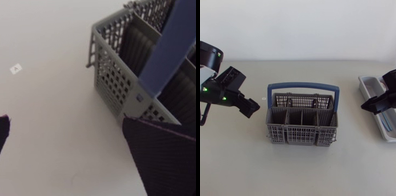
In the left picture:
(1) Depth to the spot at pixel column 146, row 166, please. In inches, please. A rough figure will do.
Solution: 4 in
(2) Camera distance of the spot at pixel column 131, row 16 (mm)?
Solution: 177 mm
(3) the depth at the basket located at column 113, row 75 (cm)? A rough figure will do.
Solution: 18 cm
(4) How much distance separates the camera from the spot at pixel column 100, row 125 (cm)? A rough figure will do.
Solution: 24 cm
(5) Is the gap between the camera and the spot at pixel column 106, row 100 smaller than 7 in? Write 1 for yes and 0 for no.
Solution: 0
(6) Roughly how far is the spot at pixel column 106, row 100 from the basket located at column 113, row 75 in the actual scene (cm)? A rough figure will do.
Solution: 7 cm
